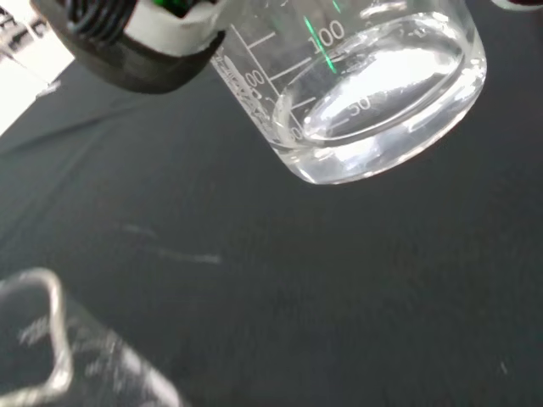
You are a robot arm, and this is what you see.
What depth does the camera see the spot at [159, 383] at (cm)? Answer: Estimated at 27.2 cm.
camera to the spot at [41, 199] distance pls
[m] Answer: Approximately 0.514 m.
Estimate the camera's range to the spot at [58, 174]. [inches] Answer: Depth: 21.5 in.
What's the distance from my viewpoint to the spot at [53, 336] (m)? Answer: 0.343 m.
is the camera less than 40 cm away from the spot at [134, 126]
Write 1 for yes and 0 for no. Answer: 0
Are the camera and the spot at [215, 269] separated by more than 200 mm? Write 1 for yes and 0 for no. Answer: 1
